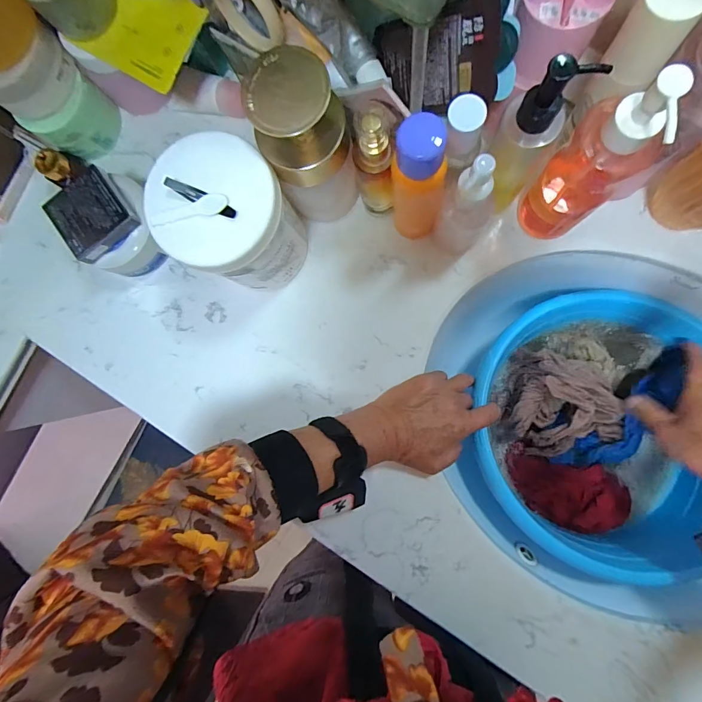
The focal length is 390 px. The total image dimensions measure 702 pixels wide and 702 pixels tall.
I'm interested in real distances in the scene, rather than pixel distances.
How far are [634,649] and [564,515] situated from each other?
0.439 feet

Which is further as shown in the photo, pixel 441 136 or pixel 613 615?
pixel 613 615

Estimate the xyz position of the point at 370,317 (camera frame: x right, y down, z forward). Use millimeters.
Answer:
(22, -37, 441)

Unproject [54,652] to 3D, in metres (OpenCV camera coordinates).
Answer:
(-0.136, 0.138, 0.181)

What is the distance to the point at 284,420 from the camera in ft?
1.470

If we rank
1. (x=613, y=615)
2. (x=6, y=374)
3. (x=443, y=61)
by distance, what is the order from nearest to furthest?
(x=443, y=61) < (x=613, y=615) < (x=6, y=374)

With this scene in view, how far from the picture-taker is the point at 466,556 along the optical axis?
42.2 centimetres

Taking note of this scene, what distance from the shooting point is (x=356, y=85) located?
35.7 centimetres

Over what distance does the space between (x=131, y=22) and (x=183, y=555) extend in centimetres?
48.1

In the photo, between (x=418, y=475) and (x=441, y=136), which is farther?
(x=418, y=475)

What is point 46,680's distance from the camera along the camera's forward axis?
17.1 centimetres

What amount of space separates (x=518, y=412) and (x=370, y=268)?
25.3cm

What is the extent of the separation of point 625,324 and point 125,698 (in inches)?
22.70

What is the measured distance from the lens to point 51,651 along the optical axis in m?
0.181

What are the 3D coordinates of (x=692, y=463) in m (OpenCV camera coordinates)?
(0.325, 0.107, 0.375)

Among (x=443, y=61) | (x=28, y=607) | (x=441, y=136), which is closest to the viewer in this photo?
(x=28, y=607)

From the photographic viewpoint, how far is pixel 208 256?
314 millimetres

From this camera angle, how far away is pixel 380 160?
0.331 meters

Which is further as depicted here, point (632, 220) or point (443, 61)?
point (632, 220)

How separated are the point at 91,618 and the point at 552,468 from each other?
48.6 cm

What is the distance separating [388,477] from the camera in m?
0.436

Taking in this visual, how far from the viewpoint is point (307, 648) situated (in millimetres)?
356

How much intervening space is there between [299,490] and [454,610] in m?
0.240
